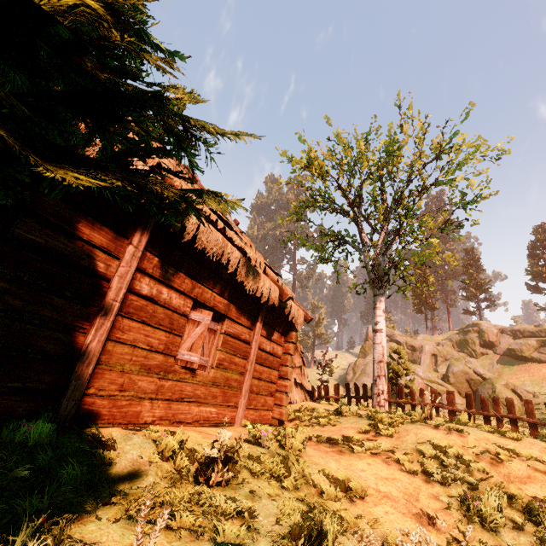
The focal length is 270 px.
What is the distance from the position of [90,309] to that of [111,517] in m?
2.33

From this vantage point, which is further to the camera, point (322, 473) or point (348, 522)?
point (322, 473)

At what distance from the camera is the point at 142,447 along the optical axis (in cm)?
346

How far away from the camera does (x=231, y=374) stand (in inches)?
250

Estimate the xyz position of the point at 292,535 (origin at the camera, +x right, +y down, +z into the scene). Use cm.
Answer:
(19, 261, 272)

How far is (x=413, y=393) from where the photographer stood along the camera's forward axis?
469 inches

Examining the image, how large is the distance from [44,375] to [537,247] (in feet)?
186

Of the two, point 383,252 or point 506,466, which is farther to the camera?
point 383,252

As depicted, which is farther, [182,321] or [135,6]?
[182,321]

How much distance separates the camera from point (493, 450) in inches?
224

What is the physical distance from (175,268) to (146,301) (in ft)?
2.70

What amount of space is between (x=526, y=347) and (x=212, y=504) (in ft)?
138

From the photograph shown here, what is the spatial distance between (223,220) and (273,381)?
4.85 metres

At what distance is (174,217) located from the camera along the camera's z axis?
6.60 feet

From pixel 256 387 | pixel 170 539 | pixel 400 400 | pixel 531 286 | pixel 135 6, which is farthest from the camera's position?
pixel 531 286

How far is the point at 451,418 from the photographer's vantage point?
35.2ft

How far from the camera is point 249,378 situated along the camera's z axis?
6793 mm

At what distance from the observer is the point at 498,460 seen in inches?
206

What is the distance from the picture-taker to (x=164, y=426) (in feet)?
15.2

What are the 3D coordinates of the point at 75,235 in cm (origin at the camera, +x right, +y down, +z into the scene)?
(-254, -49, 351)

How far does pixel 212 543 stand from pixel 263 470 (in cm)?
135

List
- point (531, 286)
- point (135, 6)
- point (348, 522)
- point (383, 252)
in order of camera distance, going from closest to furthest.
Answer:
point (135, 6) < point (348, 522) < point (383, 252) < point (531, 286)

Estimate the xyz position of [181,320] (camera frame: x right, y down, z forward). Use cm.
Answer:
(-169, 87, 503)
